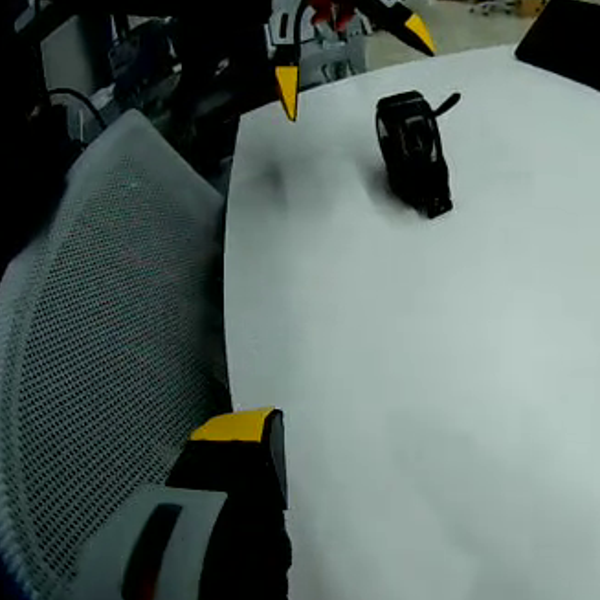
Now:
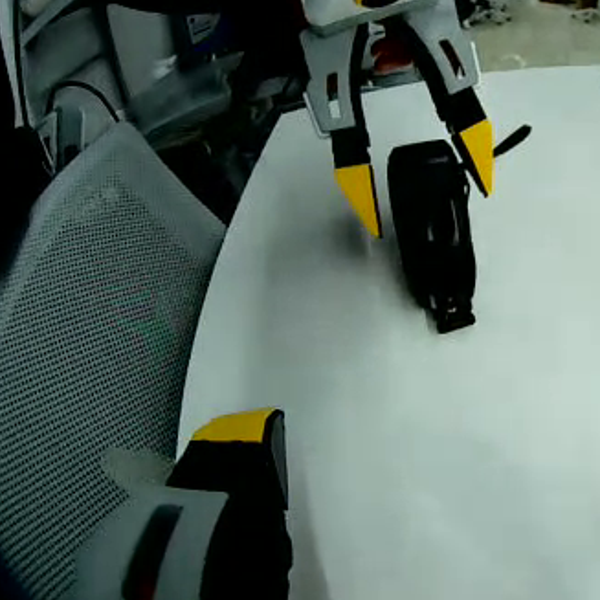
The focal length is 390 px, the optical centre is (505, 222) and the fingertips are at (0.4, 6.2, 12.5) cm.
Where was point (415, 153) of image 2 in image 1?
[395, 99]
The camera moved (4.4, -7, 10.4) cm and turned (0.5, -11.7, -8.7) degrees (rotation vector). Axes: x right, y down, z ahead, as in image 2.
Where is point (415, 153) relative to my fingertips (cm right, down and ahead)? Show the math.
In image 1: (395, 99)
Lens distortion: small
Without the rotation = (395, 99) rotated by (-0.5, 11.7, 8.7) degrees = (496, 98)
Disparity in x = 496 - 415 = 81 px
Pixels from centre = 496 - 505 = -9 px
Depth = (focal length * move right - pixels from centre * move ahead) / disparity = (390 * 4.4 - (-9) * 10.4) / 81 = (1716 - (-93.6)) / 81 = 1809.6 / 81 = 22.3 cm
Right of the camera: about -5.3 cm
Down from the camera: about -4.1 cm
Offset = (right, down, depth) - fingertips = (-5.3, -4.1, 22.3) - (0.4, 6.2, 12.5) = (-5.7, -10.3, 9.8) cm
Between the fingers? no
